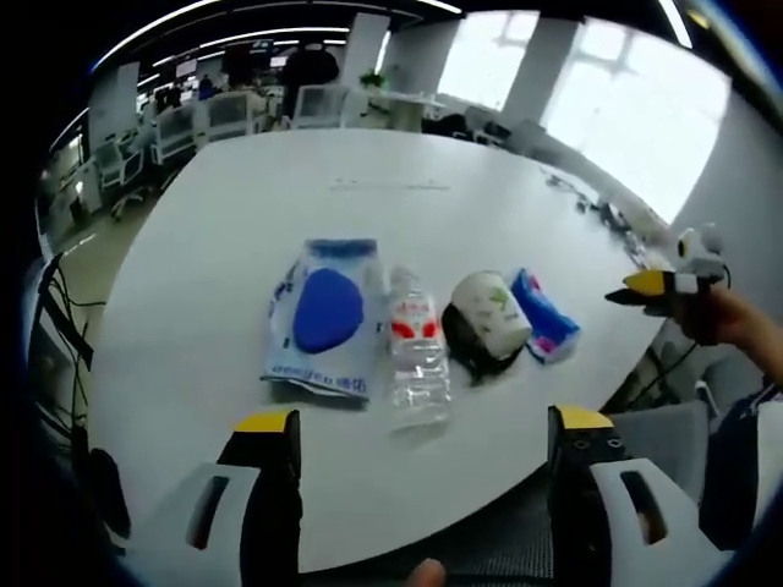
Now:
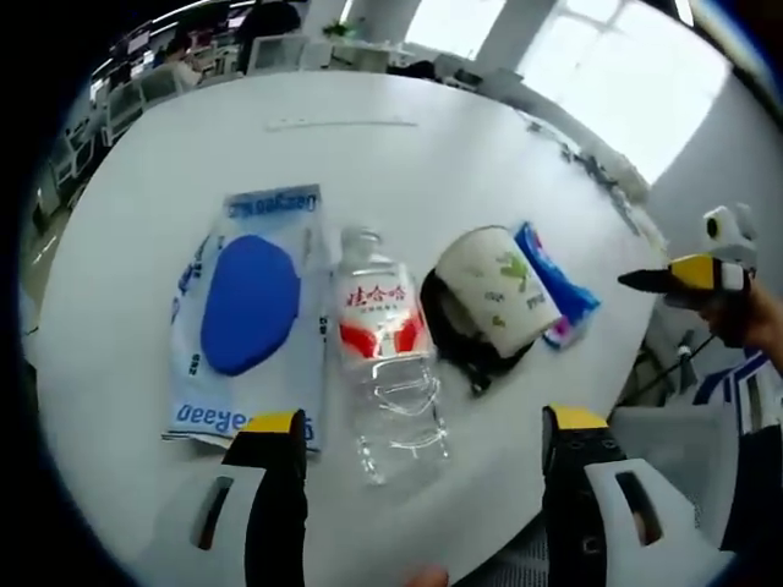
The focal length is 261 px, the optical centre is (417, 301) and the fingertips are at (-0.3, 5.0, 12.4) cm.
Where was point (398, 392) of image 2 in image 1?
[421, 370]
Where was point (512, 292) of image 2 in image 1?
[496, 311]
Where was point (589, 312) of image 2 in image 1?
[570, 335]
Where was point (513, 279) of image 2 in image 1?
[497, 303]
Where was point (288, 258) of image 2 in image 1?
[354, 285]
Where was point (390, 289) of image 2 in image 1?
[421, 304]
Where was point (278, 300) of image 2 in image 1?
[348, 310]
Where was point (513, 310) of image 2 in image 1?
[495, 321]
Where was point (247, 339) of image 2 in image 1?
[327, 331]
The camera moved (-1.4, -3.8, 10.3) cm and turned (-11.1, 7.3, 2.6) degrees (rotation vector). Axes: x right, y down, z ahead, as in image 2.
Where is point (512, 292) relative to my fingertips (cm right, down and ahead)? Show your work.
Same point in image 1: (496, 311)
Lens distortion: small
Corrected for the turn = (496, 311) rotated by (11.1, -7.3, -2.6) degrees = (461, 258)
Shift in x = 461 - 512 = -51 px
Pixels from centre = 461 - 417 = 44 px
Depth = (focal length * move right - pixels from centre * move ahead) / shift = (261 * (-1.4) - 44 * 10.3) / (-51) = (-365.4 - 453.2) / (-51) = -818.6 / (-51) = 16.1 cm
Right of the camera ~ 6.1 cm
Down from the camera ~ -0.6 cm
Offset = (right, down, depth) - fingertips = (6.1, -0.6, 16.1) - (-0.3, 5.0, 12.4) = (6.4, -5.6, 3.7) cm
If I closed now, would that point be between the fingertips? no
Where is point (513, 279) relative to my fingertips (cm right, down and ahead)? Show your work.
Same point in image 1: (497, 303)
Lens distortion: small
Corrected for the turn = (497, 303) rotated by (11.1, -7.3, -2.6) degrees = (462, 250)
Shift in x = 462 - 513 = -51 px
Pixels from centre = 462 - 417 = 45 px
Depth = (focal length * move right - pixels from centre * move ahead) / shift = (261 * (-1.4) - 45 * 10.3) / (-51) = (-365.4 - 463.5) / (-51) = -828.9 / (-51) = 16.3 cm
Right of the camera ~ 6.3 cm
Down from the camera ~ -1.5 cm
Offset = (right, down, depth) - fingertips = (6.3, -1.5, 16.3) - (-0.3, 5.0, 12.4) = (6.6, -6.5, 3.9) cm
If I closed now, would that point be between the fingertips? no
